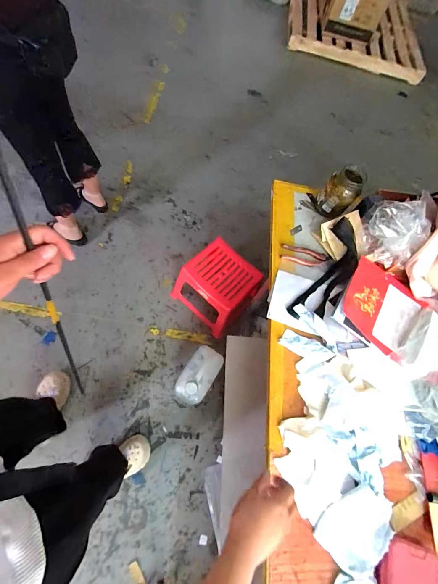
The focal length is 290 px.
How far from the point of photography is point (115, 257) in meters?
1.414

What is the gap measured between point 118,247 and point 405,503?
1.379 metres

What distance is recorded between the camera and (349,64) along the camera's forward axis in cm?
220.9

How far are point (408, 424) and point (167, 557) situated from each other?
3.050 ft

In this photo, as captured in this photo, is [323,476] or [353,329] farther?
[353,329]

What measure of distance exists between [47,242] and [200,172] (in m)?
1.460

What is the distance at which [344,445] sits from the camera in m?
0.567

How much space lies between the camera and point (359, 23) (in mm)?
2067

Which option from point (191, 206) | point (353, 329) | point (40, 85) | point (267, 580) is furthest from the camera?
point (191, 206)

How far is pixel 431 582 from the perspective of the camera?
0.483 metres

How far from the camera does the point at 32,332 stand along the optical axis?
1.216 meters

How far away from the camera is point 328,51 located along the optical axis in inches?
86.49

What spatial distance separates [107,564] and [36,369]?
71.2cm

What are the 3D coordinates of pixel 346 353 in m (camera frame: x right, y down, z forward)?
(0.279, 0.134, 0.636)

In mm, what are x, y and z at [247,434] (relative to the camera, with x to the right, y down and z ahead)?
(97, 486, 996)

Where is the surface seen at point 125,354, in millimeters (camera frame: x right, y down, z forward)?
(-401, 266, 1244)

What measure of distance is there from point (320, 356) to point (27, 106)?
1172 millimetres

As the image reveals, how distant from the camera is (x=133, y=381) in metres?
1.196

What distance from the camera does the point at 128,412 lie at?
3.753ft

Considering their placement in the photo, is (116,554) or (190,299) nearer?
(116,554)

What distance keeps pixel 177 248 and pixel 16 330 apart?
80.0 cm

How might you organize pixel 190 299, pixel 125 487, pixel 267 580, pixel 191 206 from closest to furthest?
pixel 267 580 → pixel 125 487 → pixel 190 299 → pixel 191 206
